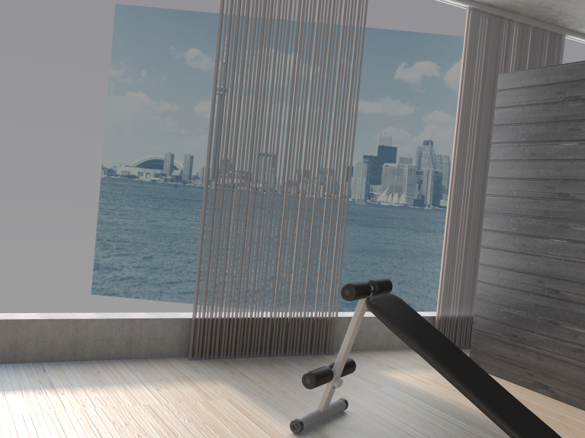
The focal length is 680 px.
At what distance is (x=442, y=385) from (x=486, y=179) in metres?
1.94

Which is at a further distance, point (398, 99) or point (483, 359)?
point (398, 99)

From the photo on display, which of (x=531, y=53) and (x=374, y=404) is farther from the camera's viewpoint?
(x=531, y=53)

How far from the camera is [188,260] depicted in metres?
34.5

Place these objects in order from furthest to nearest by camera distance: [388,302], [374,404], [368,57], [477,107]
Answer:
[368,57], [477,107], [374,404], [388,302]

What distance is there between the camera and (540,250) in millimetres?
4386

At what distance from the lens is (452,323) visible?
5.41 meters

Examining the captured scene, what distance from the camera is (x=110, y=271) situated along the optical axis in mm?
34704

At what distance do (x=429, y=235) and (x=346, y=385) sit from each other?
3048cm

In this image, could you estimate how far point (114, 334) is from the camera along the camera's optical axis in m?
4.26

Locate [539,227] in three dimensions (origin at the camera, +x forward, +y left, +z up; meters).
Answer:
(4.41, -1.63, -0.06)

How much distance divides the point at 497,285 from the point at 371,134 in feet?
97.3

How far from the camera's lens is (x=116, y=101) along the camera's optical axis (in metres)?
34.4

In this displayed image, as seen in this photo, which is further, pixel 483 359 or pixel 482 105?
pixel 482 105

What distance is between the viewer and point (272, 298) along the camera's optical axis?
4654mm

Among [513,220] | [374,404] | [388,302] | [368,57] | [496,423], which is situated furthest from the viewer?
[368,57]

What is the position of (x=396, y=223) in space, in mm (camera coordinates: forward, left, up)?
(33936, -5273, -231)

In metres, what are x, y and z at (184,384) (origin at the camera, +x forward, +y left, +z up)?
(3.88, 0.61, -0.94)

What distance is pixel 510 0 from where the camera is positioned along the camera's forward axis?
5098mm

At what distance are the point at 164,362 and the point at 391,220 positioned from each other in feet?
99.1

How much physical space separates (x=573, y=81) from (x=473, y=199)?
1414 mm

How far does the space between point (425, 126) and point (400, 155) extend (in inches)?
75.8

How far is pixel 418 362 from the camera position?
4880mm
